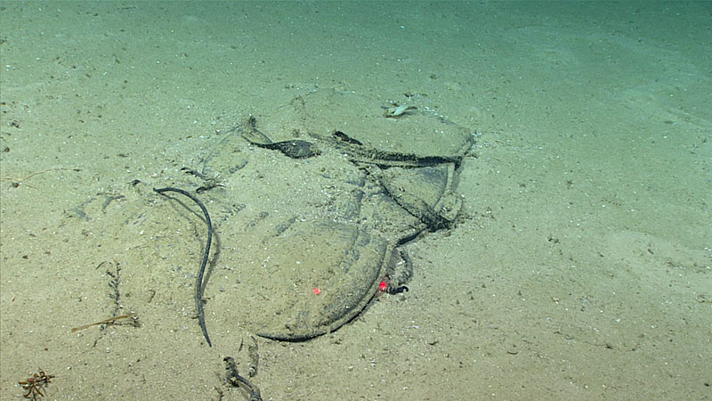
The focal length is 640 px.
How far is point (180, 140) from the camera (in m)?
1.387
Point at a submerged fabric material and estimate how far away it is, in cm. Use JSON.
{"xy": [308, 210], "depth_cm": 118.0}
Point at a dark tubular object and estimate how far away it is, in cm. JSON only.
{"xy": [205, 257], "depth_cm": 106.7}
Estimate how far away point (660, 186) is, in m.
1.317
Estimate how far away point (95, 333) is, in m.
0.991
